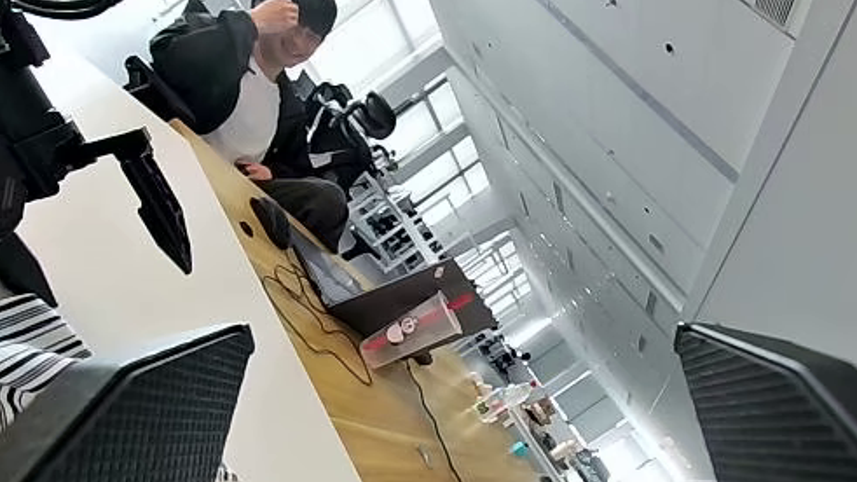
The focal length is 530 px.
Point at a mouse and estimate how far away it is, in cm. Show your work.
Position in the image: (278, 229)
Edge pixels: (259, 197), (289, 247)
Span in pixels = √((289 - 259)² + (247 - 197)²) = 58 px
Real span ≈ 9.2 cm
Depth = focal length × real span / span in pixels = 530 × 9.2 / 58 = 84.1 cm
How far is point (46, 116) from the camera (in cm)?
27.9
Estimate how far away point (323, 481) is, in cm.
51.8
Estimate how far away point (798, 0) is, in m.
2.16
